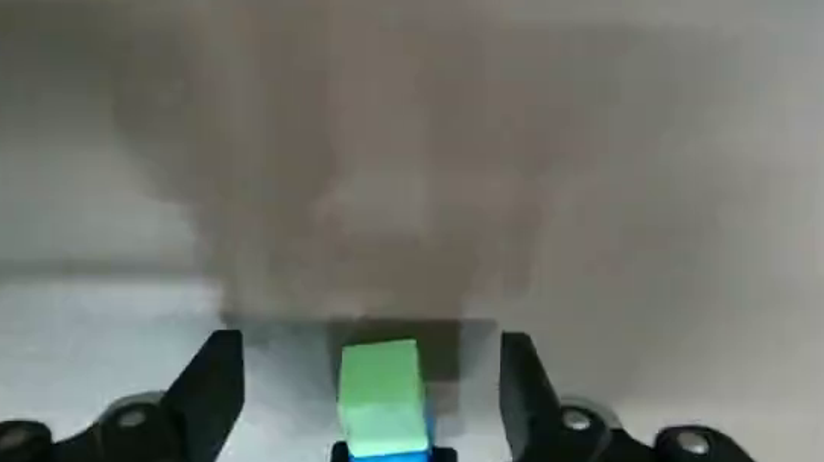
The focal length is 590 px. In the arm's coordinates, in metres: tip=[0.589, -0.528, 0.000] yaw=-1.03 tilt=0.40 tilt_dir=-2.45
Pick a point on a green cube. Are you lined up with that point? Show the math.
Green cube: pixel (380, 386)
Spot straight below the gripper: (374, 353)
Offset right in the image ≈ 0.002 m
Offset up in the image ≈ 0.014 m (as if seen from straight overhead; perspective puts the point's pixel below the landing spot)
Image right, in the arm's axes = (cos(yaw), sin(yaw)) = (cos(-1.03), sin(-1.03)) = (0.515, -0.857)
Image up, in the arm's axes = (-sin(yaw), cos(yaw)) = (0.857, 0.515)
Move = offset right · image right + offset up · image up = 0.002 · (0.515, -0.857) + 0.014 · (0.857, 0.515) = (0.013, 0.005) m
Target = tip + move = (0.589, -0.528) + (0.013, 0.005) = (0.602, -0.523) m
Length of the move = √(0.013² + 0.005²) = 0.014 m
Lined up (within 0.02 m)? 0.014 < 0.02, so yes
